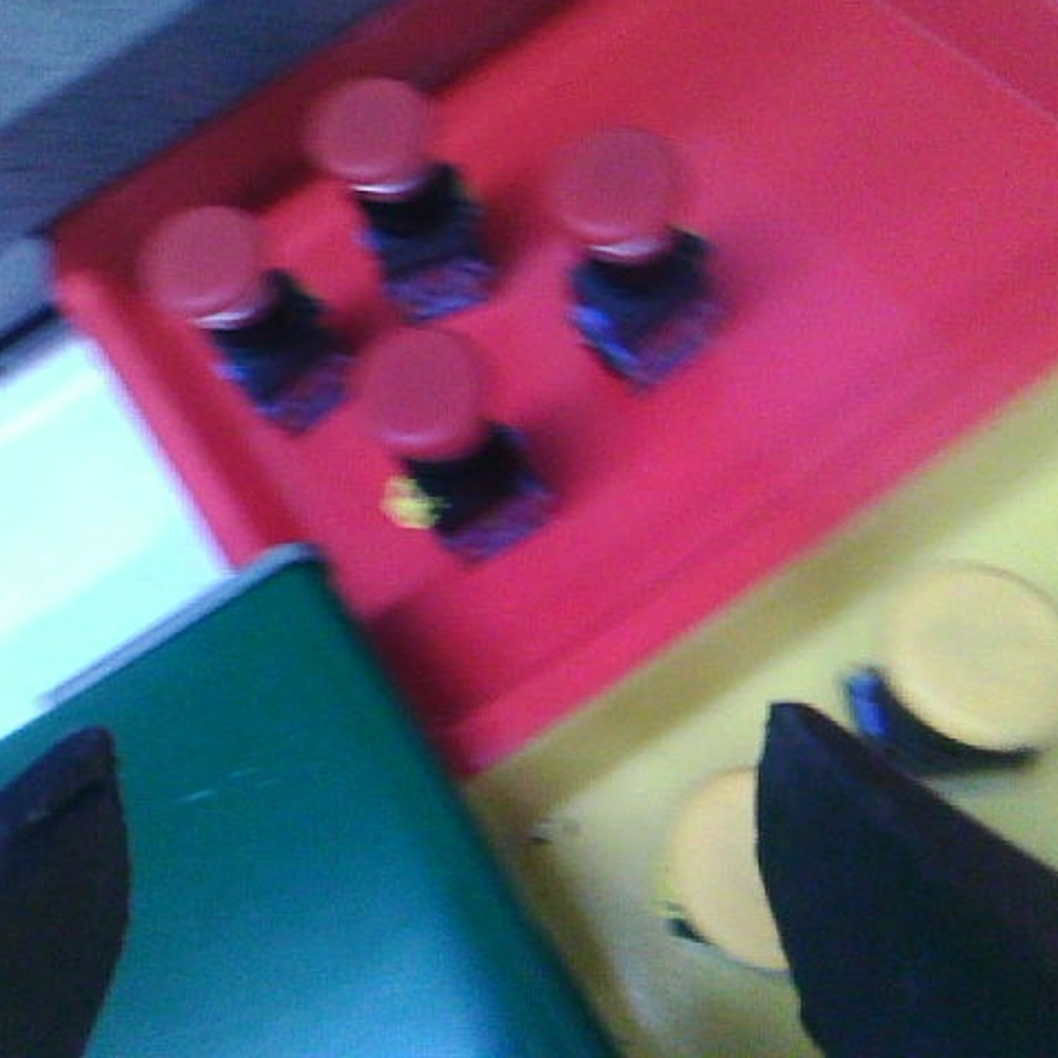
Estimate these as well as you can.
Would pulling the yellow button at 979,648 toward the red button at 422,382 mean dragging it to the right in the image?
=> no
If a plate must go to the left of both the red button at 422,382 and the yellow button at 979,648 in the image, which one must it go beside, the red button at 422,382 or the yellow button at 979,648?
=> the red button
